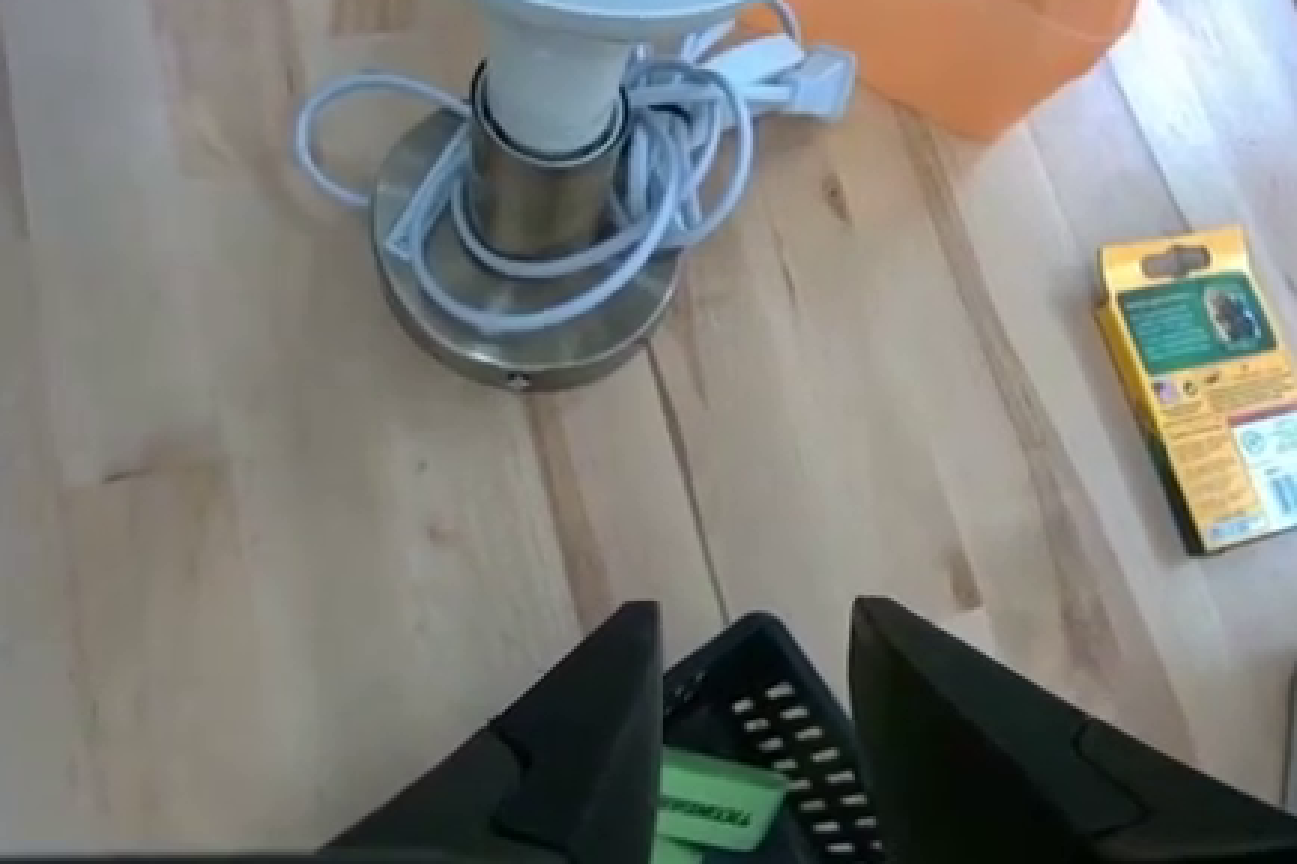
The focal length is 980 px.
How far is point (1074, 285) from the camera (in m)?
0.37
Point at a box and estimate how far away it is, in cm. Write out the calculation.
Pixel: (1196, 339)
Opposite edges: (1157, 240), (1274, 535)
Size in pixels = √((1274 - 1157)² + (535 - 240)²) = 317 px
True size ≈ 11.6 cm
Depth = focal length × true size / size in pixels = 980 × 11.6 / 317 = 35.9 cm
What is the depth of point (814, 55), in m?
0.34
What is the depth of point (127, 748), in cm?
25.7
